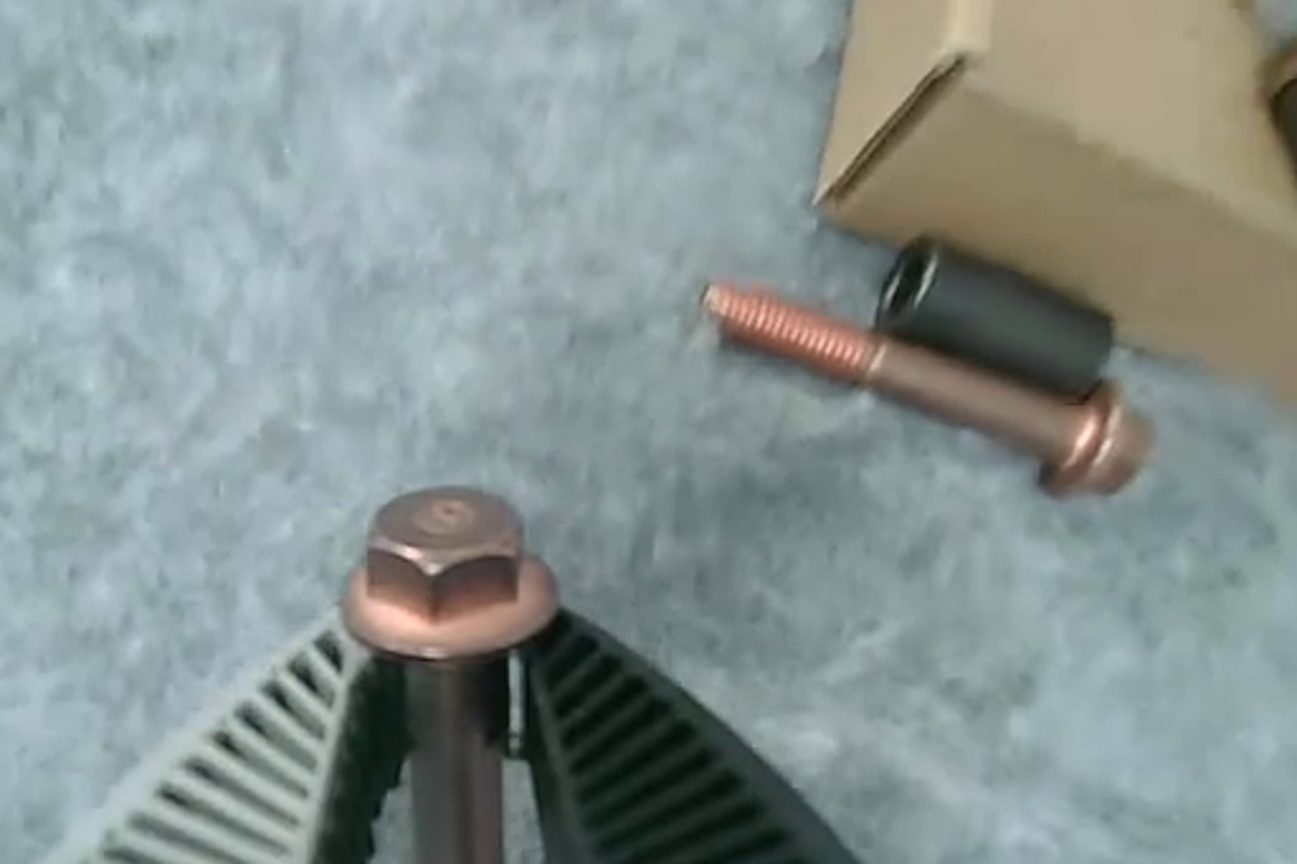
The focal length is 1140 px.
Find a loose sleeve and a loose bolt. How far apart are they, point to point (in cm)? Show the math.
Loose sleeve: pixel (994, 315), depth ≈ 18.2 cm
Loose bolt: pixel (918, 371), depth ≈ 18.6 cm
Offset in the image plane ≈ 1.4 cm
Depth offset = 18.6 - 18.2 = 0.4 cm
Distance = √(offset in the image plane² + depth offset²) = √(1.4² + 0.4²) = 1.5 cm
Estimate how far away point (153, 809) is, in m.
0.091
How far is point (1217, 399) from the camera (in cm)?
20.6
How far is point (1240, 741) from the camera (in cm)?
18.3
